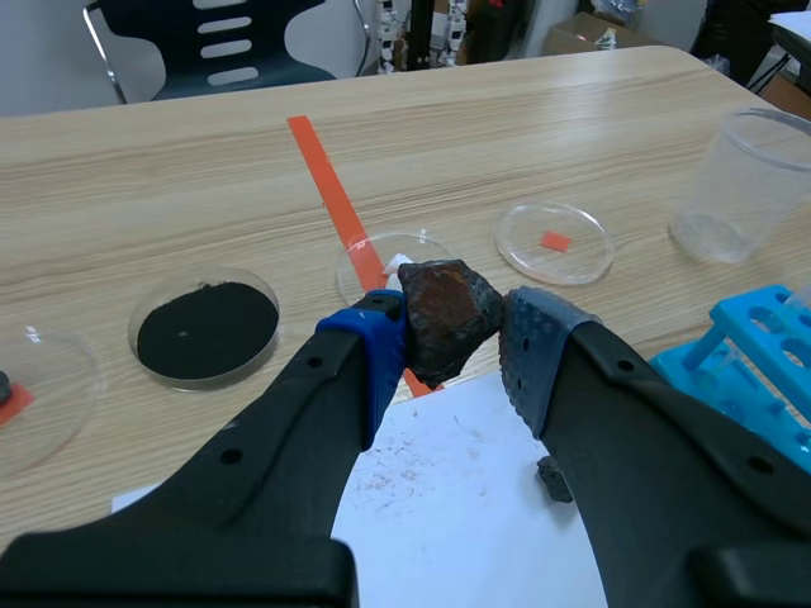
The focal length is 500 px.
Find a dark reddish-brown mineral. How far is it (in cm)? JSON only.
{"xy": [454, 309], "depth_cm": 12.3}
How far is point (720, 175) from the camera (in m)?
0.35
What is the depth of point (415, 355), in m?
0.13
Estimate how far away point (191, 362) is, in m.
0.29
